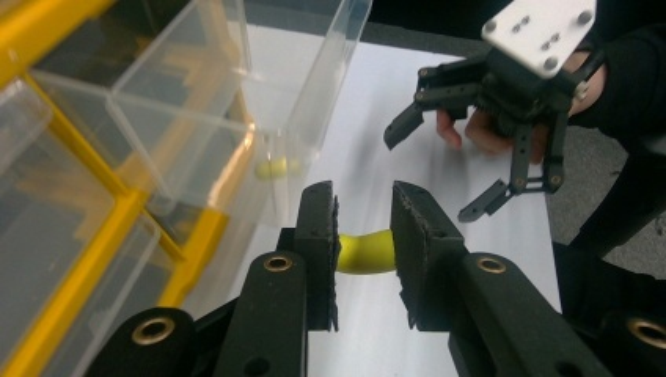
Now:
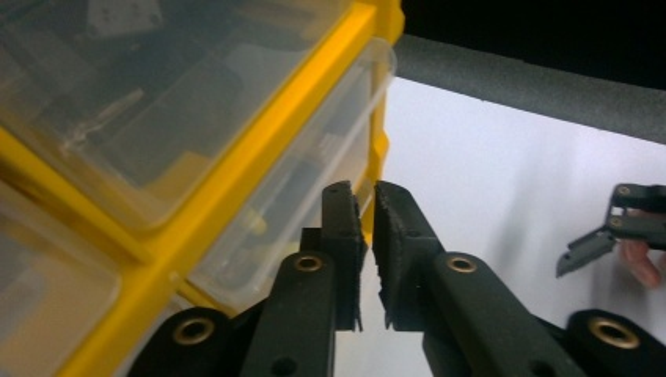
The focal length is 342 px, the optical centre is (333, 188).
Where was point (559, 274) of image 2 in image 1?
[391, 146]
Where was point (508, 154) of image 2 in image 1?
[365, 79]
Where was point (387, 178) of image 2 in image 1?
[265, 108]
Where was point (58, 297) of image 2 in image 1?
out of view
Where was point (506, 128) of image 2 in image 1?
[363, 59]
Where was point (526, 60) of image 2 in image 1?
[407, 27]
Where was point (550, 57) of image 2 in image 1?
[425, 22]
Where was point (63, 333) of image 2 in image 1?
out of view
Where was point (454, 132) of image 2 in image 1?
hidden
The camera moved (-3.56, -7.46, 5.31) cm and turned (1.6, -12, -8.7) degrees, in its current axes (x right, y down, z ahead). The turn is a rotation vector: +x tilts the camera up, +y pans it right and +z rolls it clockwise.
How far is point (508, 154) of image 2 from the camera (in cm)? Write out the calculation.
In image 1: (365, 79)
Lens distortion: small
With the camera's turn undone = (365, 79) rotated by (-1.6, 12, 8.7) degrees = (455, 96)
Shift in y = 96 - 154 = -58 px
Pixels from centre = 96 - 188 = -92 px
Depth = (focal length · move down - pixels from centre · move ahead) / shift = (342 · (-7.46) - (-92) · 5.31) / (-58) = (-2551.32 - (-488.52)) / (-58) = -2062.8 / (-58) = 35.6 cm
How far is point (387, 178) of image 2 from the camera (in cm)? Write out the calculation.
In image 1: (265, 108)
Lens distortion: small
With the camera's turn undone = (265, 108) rotated by (-1.6, 12, 8.7) degrees = (349, 115)
Shift in y = 115 - 178 = -63 px
Pixels from centre = 115 - 188 = -73 px
Depth = (focal length · move down - pixels from centre · move ahead) / shift = (342 · (-7.46) - (-73) · 5.31) / (-63) = (-2551.32 - (-387.63)) / (-63) = -2163.69 / (-63) = 34.3 cm
